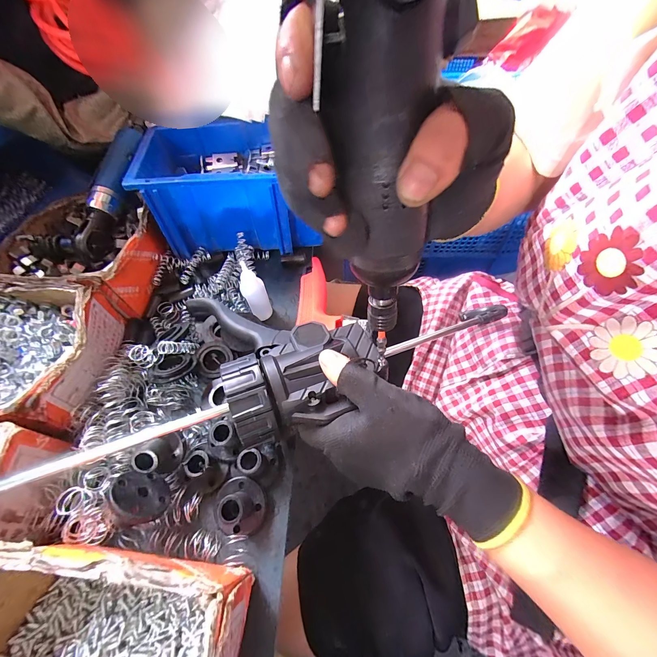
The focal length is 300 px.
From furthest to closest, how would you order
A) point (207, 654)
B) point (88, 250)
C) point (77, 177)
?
1. point (77, 177)
2. point (88, 250)
3. point (207, 654)

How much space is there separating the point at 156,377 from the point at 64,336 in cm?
11.8

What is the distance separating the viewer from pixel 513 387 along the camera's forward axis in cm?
29.7

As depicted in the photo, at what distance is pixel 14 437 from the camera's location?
21.6 cm

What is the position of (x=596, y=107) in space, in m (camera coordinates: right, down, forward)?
(0.184, -0.152, 0.205)

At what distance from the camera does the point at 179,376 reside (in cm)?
28.2

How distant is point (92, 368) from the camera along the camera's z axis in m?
0.28

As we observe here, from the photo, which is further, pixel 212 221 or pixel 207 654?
pixel 212 221

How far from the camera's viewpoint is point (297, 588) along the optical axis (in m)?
0.34

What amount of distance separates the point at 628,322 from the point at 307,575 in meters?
0.40

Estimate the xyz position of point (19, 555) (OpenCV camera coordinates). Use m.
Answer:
(-0.186, 0.136, 0.179)

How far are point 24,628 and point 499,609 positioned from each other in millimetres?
387

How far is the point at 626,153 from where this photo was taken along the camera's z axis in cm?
17.3

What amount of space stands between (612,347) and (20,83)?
0.64m

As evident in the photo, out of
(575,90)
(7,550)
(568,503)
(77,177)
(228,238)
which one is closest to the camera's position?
(7,550)

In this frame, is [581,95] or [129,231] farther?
[129,231]

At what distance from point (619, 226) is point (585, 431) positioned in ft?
0.44

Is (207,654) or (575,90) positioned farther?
(575,90)

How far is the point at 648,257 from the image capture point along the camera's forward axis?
5.51 inches

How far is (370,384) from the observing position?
0.20 meters

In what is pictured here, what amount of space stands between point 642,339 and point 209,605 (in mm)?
276

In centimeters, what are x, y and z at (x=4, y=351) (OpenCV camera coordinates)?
(-33.4, 2.4, 30.6)

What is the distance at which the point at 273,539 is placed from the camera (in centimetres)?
24.1
